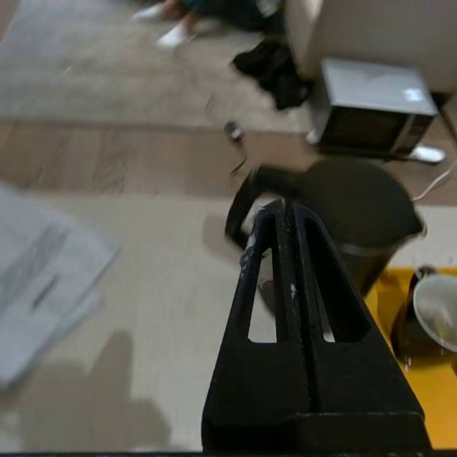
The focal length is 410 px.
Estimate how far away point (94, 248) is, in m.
0.528
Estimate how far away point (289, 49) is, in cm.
217.2
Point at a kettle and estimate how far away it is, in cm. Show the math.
Location: (355, 210)
Opposite edges: (244, 181), (404, 243)
Size in the image = √((404 - 244)² + (243 - 181)²) = 172 px
Actual size ≈ 16.6 cm
Distance from the camera = focal length × actual size / size in the image = 410 × 16.6 / 172 = 39.6 cm
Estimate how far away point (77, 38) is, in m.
2.197
